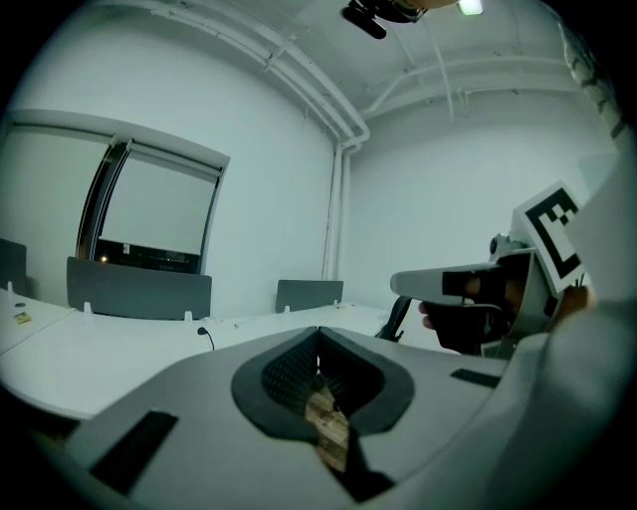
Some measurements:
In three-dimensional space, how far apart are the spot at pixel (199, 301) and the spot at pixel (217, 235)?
approximately 38.2 cm

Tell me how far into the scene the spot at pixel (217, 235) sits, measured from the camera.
approximately 78.5 cm

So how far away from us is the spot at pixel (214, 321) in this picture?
approximately 61.2 cm

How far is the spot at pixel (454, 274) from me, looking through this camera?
approximately 10.3 cm

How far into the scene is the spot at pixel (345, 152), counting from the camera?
approximately 179.7 cm

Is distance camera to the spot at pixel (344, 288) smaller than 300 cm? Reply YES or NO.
YES

